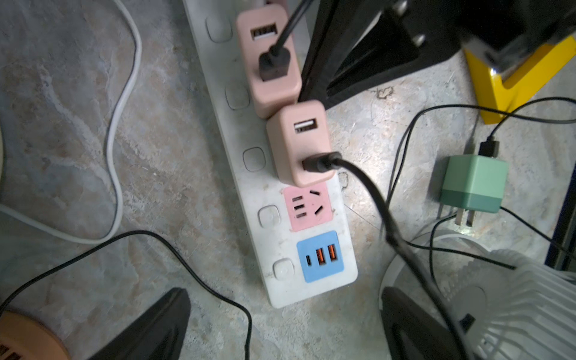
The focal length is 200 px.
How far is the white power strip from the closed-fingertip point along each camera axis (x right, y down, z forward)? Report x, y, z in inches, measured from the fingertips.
(0.2, 0.0, 2.4)
